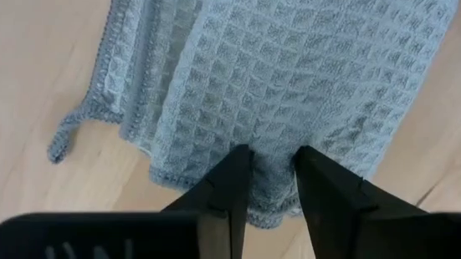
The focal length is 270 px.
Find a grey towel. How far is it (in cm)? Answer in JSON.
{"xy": [293, 67], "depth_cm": 9.1}
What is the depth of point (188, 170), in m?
0.100
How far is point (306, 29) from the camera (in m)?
0.088
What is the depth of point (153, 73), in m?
0.107
